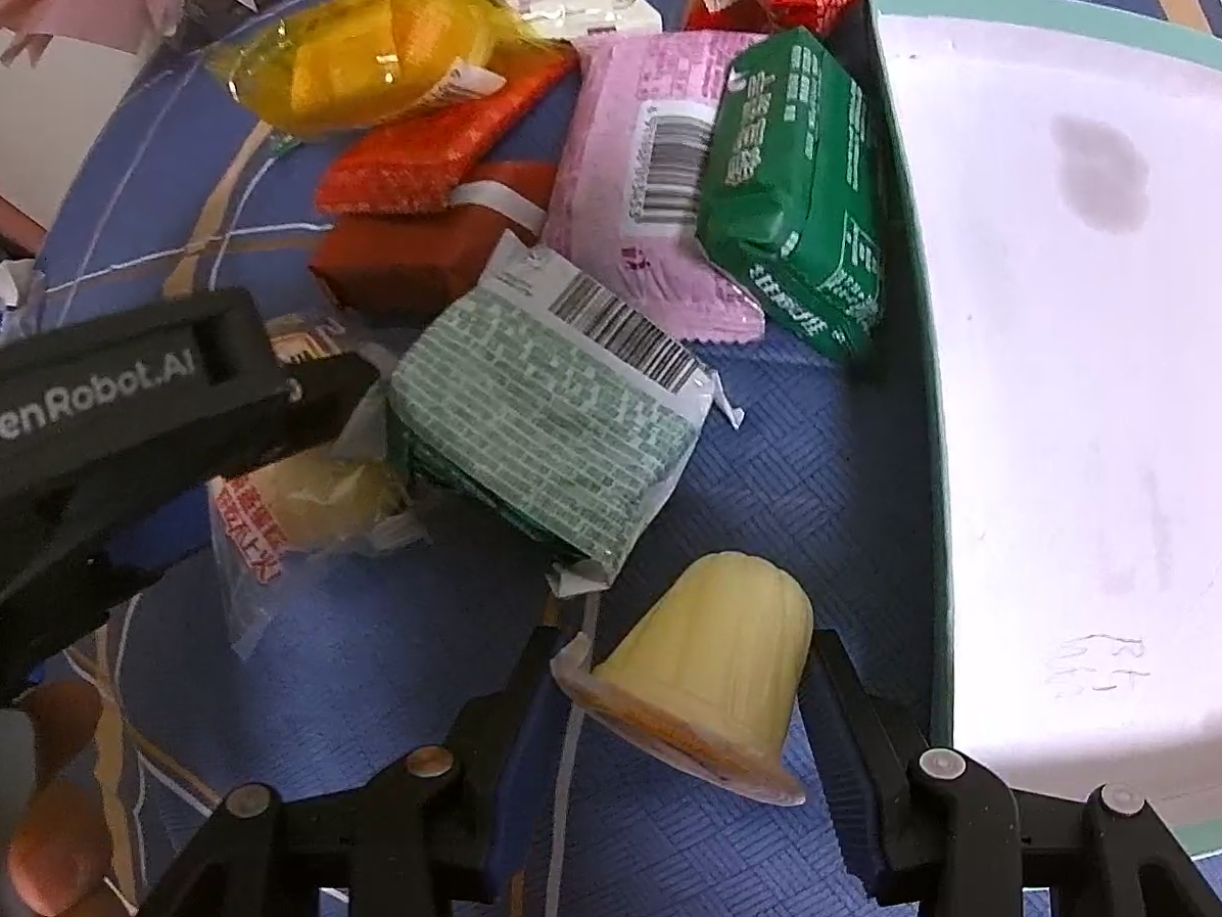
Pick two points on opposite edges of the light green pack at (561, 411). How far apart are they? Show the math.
True size ~ 6.2 cm
Endpoints: (431, 325), (675, 488)
Apparent size = sqrt((675 - 431)**2 + (488 - 325)**2) = 293 px
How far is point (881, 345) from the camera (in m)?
0.14
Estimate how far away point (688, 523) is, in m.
0.14
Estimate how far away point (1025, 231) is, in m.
0.14
